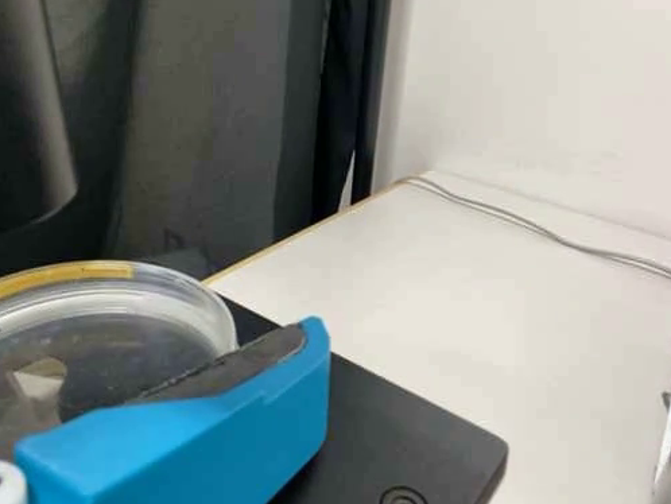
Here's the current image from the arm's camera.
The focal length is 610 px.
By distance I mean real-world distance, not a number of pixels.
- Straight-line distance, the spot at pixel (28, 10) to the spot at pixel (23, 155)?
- ~0.024 metres
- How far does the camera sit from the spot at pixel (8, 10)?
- ~0.096 metres
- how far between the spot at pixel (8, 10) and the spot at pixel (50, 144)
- ~0.023 metres
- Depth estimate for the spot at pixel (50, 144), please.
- ~0.109 metres
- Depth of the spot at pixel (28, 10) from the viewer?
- ~0.100 metres
